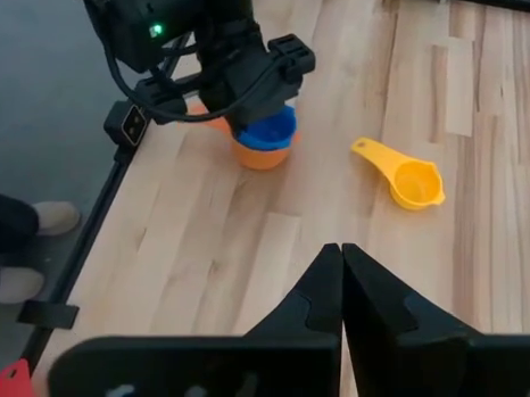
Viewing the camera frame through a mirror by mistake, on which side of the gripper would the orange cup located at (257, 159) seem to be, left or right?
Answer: right
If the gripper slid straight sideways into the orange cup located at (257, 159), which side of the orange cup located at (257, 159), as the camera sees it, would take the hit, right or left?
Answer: right
